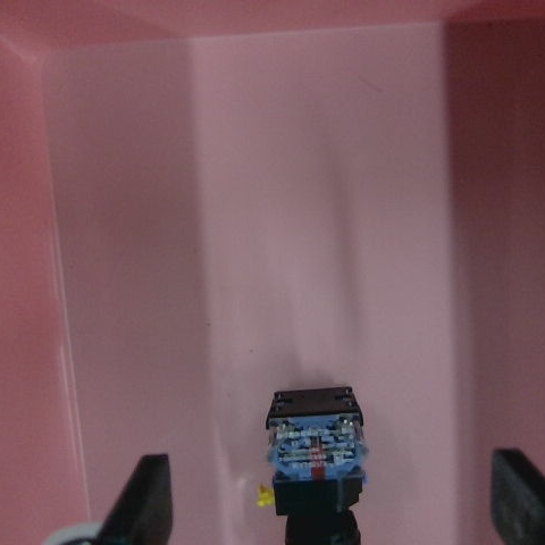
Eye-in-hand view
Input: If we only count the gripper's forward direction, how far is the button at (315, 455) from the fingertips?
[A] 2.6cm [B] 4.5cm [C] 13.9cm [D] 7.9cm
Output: A
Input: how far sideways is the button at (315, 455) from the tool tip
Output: 0.3cm to the left.
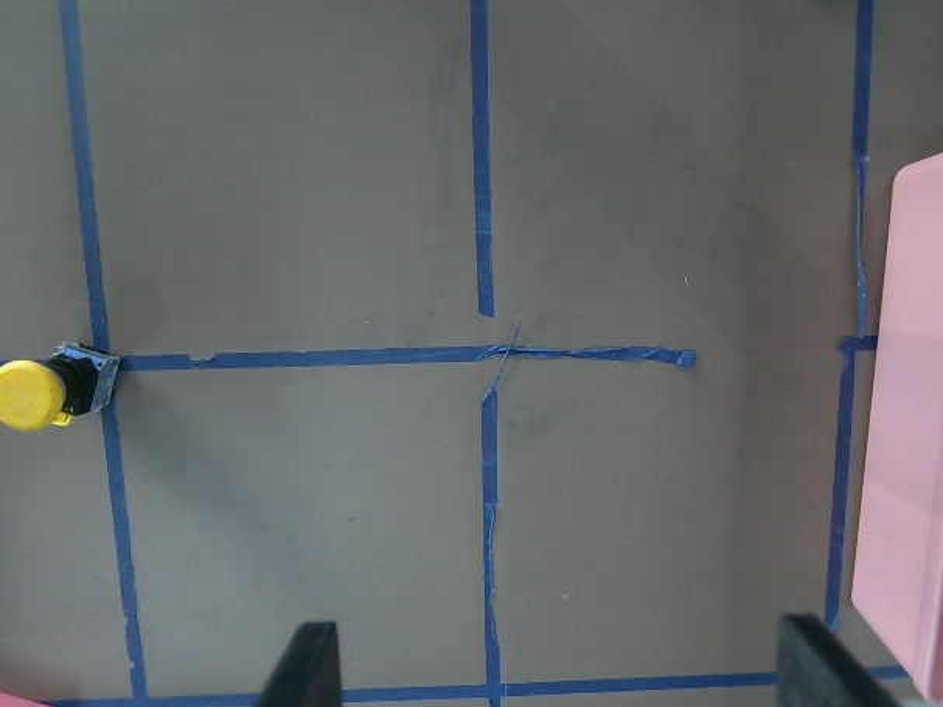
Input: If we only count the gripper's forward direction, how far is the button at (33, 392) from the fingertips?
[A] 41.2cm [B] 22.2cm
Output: B
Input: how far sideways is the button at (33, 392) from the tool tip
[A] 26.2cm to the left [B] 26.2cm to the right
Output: A
